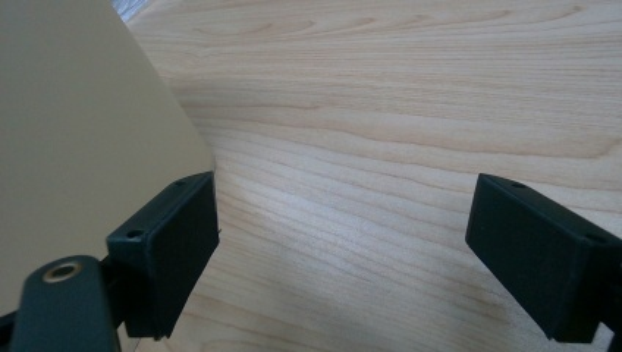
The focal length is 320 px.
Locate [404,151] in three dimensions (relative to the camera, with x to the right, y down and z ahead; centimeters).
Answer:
(4.3, -1.1, 14.7)

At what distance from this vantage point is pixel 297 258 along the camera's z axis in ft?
0.425

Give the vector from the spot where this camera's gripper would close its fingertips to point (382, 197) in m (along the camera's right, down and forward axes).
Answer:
(0.022, 0.003, 0.023)

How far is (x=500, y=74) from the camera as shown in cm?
16.0

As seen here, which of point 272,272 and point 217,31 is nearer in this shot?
point 272,272

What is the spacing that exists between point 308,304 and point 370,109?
4.11 inches

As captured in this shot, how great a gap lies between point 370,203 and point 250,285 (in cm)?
6.0

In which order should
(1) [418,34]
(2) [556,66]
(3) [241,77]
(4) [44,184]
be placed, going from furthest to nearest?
(3) [241,77] > (1) [418,34] > (2) [556,66] > (4) [44,184]

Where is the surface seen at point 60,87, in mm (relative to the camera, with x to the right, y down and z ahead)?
(-69, -24, 87)

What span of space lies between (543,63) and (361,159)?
0.102 meters

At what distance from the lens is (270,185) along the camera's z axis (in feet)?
0.519

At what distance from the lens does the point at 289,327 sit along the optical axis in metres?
0.114

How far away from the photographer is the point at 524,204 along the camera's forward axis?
2.86 inches

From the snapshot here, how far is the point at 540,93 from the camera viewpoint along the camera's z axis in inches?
5.71

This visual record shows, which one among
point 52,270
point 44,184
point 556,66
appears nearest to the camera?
point 52,270

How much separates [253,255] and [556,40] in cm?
18.6

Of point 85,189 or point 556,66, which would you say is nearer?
point 85,189

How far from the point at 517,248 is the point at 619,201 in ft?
0.215

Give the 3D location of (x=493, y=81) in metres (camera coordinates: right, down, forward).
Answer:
(0.091, -0.047, 0.158)

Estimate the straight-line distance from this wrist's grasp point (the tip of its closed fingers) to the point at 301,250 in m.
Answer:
0.033

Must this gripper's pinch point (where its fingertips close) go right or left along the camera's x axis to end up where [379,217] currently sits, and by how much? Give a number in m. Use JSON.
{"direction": "right", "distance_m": 0.019}

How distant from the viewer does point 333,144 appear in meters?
0.163

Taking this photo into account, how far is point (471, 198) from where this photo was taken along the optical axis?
12.4cm

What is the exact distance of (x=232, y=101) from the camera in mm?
215

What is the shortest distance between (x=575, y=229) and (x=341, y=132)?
0.377 ft

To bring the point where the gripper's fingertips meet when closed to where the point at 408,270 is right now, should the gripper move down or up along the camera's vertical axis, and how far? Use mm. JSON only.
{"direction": "down", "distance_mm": 27}

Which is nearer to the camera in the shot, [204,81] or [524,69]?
[524,69]
